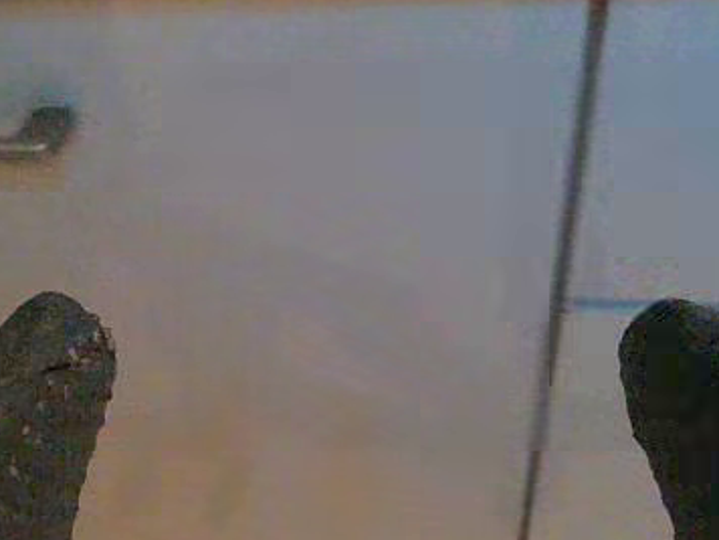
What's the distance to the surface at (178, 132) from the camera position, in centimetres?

28.7 cm

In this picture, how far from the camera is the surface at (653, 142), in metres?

0.276 m

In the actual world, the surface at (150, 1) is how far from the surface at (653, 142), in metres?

0.167 m

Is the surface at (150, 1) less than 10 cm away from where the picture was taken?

no

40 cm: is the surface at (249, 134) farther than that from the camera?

no

